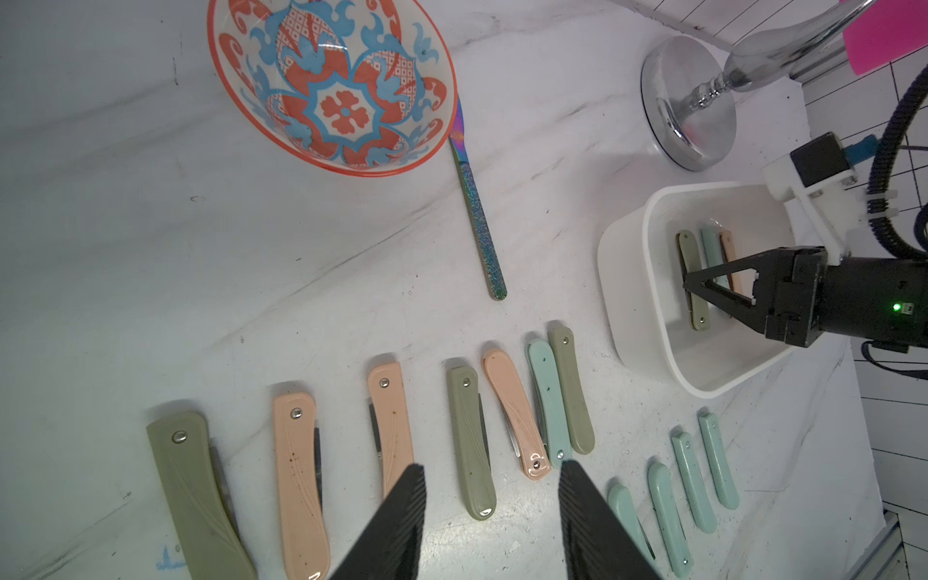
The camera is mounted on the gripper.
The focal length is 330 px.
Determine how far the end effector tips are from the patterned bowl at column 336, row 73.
The patterned bowl is 24.0 centimetres away.

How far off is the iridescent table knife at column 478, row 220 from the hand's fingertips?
The gap is 19.0 centimetres.

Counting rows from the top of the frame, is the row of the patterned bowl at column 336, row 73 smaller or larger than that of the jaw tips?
The row number is smaller for the patterned bowl at column 336, row 73.

